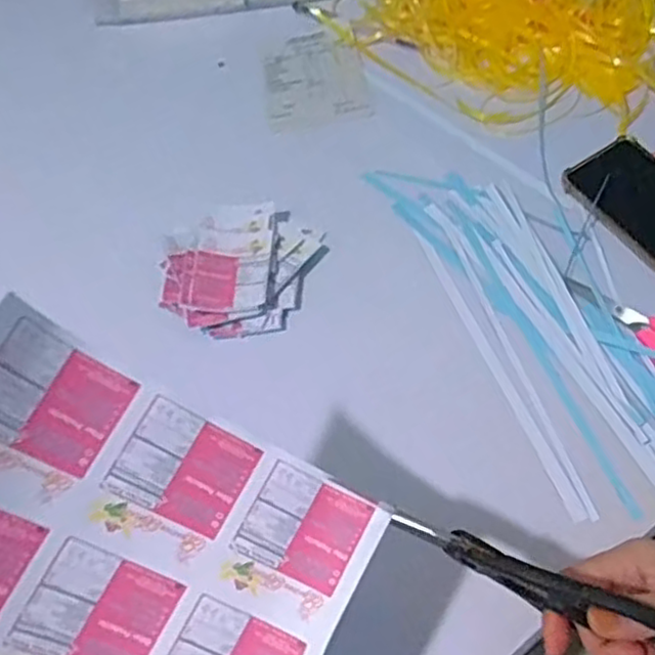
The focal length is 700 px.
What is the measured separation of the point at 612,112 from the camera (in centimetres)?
63.6

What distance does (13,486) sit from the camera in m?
0.321

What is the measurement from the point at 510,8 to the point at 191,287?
417 millimetres

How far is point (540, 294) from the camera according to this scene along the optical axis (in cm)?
54.1

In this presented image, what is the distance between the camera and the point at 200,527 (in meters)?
0.348

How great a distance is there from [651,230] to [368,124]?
0.291m

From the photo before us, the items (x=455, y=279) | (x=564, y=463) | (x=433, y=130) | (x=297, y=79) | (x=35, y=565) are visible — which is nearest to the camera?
(x=35, y=565)

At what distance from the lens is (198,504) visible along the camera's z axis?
1.148ft

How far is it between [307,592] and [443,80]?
0.528 metres

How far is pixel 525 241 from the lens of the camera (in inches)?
22.54

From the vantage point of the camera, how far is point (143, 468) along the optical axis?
0.344 meters

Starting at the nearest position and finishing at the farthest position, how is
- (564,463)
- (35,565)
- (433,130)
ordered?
1. (35,565)
2. (564,463)
3. (433,130)

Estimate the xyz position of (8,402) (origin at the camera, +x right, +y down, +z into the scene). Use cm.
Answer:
(-13.1, 3.4, 32.6)

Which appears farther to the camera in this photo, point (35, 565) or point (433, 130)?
point (433, 130)

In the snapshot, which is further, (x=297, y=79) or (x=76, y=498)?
(x=297, y=79)

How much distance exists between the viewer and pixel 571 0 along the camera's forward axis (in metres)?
0.668

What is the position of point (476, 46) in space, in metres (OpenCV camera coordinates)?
(0.151, -0.272, 0.704)

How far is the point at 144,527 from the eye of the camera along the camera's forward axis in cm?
34.1

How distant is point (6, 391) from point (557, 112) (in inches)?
20.86

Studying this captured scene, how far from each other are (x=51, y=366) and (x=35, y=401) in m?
0.016

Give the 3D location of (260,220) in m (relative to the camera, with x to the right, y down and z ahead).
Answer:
(-0.050, -0.085, 0.618)

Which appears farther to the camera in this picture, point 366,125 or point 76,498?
point 366,125

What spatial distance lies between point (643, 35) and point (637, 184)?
8.17 inches
